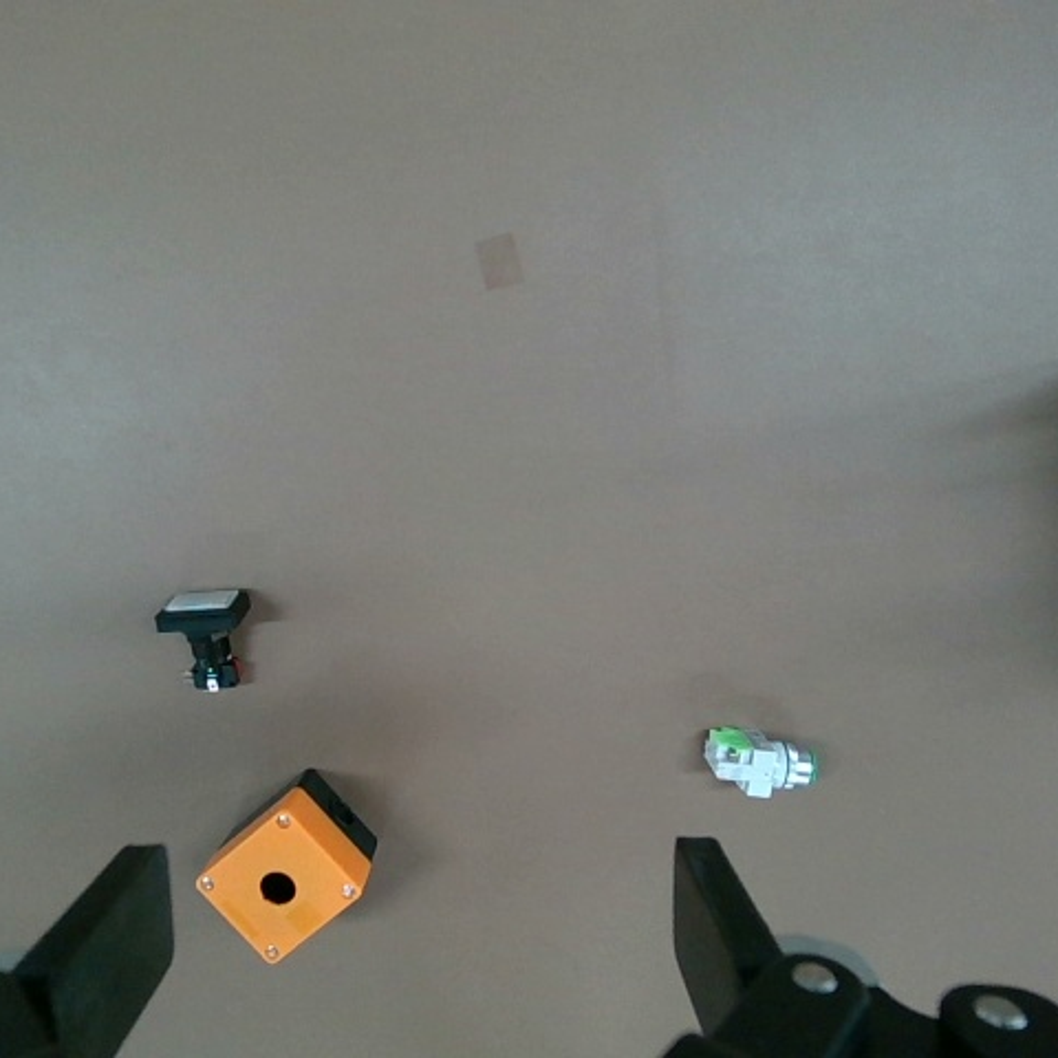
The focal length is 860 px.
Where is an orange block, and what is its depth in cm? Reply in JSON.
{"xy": [294, 865], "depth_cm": 49.8}
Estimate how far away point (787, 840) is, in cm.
55.5
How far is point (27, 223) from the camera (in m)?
0.514
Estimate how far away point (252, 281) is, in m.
0.514
